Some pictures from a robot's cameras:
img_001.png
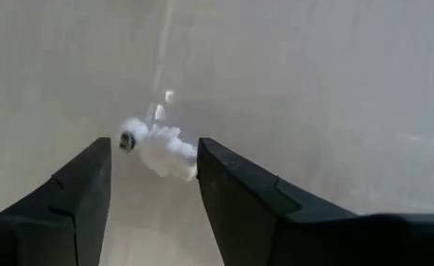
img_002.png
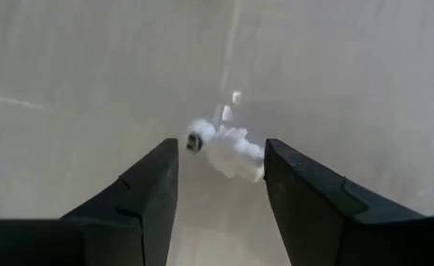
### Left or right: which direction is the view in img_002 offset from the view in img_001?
Left.

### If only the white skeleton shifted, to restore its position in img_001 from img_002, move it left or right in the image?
Left.

